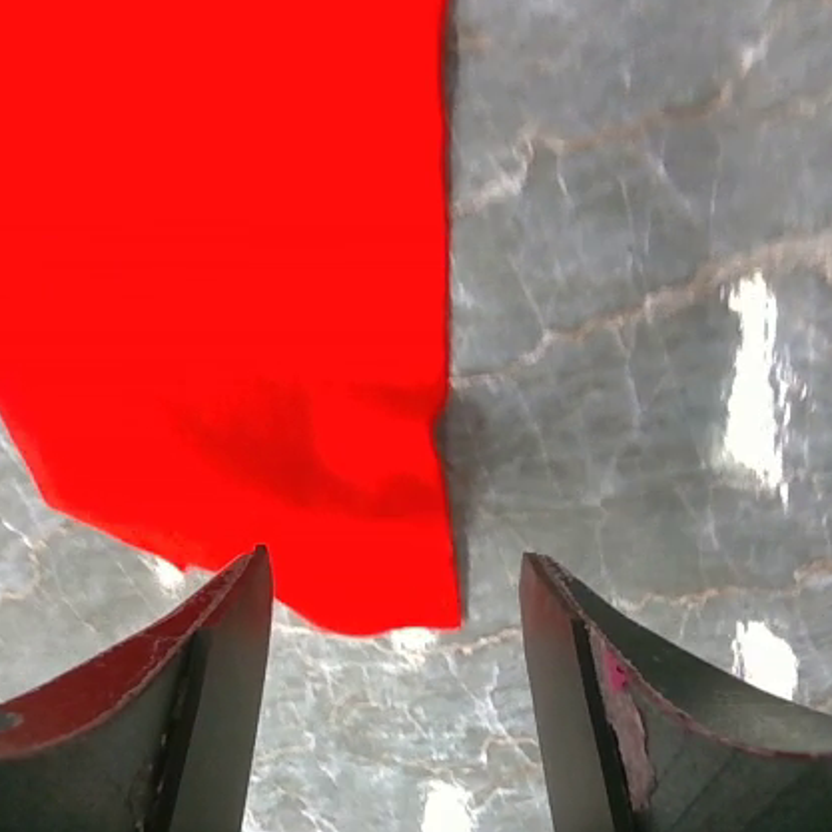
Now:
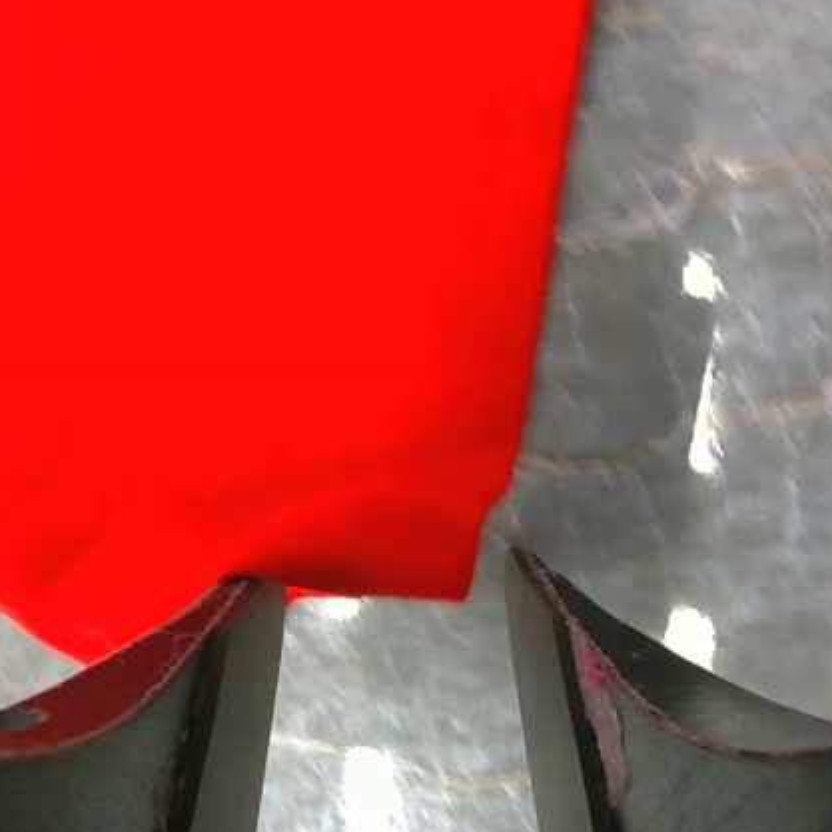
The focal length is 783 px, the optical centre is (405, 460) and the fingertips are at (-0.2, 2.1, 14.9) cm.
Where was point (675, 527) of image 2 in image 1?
[548, 422]
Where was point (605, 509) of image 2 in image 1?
[494, 413]
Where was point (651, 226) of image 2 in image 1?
[501, 191]
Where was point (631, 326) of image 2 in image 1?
[496, 268]
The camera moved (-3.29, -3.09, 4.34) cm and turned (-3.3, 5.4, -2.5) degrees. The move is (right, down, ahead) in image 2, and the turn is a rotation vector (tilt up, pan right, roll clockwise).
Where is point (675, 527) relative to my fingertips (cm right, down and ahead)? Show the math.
Same point in image 1: (548, 422)
Lens distortion: small
With the camera's turn undone = (548, 422) rotated by (3.3, -5.4, 2.5) degrees = (476, 382)
Disparity in x = 476 - 675 = -199 px
Pixels from centre = 476 - 405 = 71 px
Depth = (focal length * move right - pixels from centre * move ahead) / disparity = (783 * (-3.29) - 71 * 4.34) / (-199) = (-2576.07 - 308.14) / (-199) = -2884.21 / (-199) = 14.5 cm
Right of the camera = (x - centre x) * depth / focal length = (675 - 405) * 14.5 / 783 = 5.0 cm
Down from the camera = (y - centre y) * depth / focal length = (527 - 460) * 14.5 / 783 = 1.2 cm
From the fingertips = (right, down, depth) - fingertips = (5.0, 1.2, 14.5) - (-0.2, 2.1, 14.9) = (5.2, -0.9, -0.4) cm
Is that point where the fingertips would close? no
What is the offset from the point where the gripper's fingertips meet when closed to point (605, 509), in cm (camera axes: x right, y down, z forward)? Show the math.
Same point in image 1: (494, 413)
Lens distortion: small
With the camera's turn undone = (494, 413) rotated by (3.3, -5.4, 2.5) degrees = (423, 370)
Disparity in x = 423 - 605 = -182 px
Pixels from centre = 423 - 405 = 18 px
Depth = (focal length * move right - pixels from centre * move ahead) / disparity = (783 * (-3.29) - 18 * 4.34) / (-182) = (-2576.07 - 78.12) / (-182) = -2654.19 / (-182) = 14.6 cm
Right of the camera = (x - centre x) * depth / focal length = (605 - 405) * 14.6 / 783 = 3.7 cm
Down from the camera = (y - centre y) * depth / focal length = (509 - 460) * 14.6 / 783 = 0.9 cm
From the fingertips = (right, down, depth) - fingertips = (3.7, 0.9, 14.6) - (-0.2, 2.1, 14.9) = (3.9, -1.2, -0.3) cm
Is that point where the fingertips would close? maybe
